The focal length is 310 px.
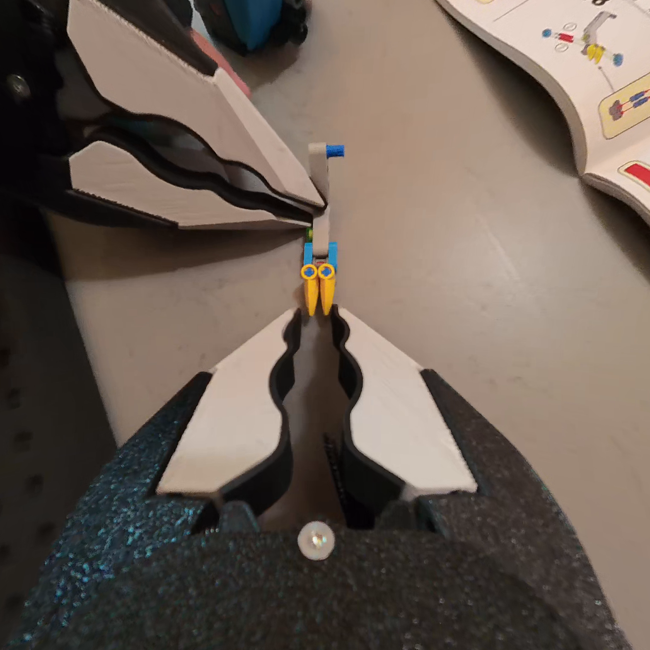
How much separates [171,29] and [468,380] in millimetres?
170

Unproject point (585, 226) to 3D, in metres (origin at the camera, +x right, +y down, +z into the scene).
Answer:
(0.121, -0.045, 0.150)

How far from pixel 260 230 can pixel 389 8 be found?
14.6 centimetres

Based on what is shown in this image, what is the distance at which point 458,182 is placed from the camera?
0.162m

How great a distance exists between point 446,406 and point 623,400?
11.0 cm

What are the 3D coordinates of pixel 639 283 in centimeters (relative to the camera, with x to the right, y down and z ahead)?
(14.0, -1.8, 14.2)

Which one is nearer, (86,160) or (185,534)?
(185,534)

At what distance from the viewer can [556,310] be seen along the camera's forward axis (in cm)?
14.4

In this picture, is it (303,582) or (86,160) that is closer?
(303,582)

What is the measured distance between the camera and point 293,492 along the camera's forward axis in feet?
0.466

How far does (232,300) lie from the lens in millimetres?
164

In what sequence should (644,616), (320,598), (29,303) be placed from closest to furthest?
(320,598), (644,616), (29,303)

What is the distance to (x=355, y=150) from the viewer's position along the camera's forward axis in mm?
172

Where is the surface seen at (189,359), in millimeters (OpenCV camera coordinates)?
(-71, 19, 160)

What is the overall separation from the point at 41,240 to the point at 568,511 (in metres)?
0.296

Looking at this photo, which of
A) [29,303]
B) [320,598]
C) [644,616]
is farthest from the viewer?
[29,303]

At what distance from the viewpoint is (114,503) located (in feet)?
0.191

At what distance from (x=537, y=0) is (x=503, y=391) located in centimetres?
19.1

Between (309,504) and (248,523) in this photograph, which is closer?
(248,523)

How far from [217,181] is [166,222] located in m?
0.030

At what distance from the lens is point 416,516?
6.1cm

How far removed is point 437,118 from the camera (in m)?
0.169

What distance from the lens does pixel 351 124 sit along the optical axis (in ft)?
0.574
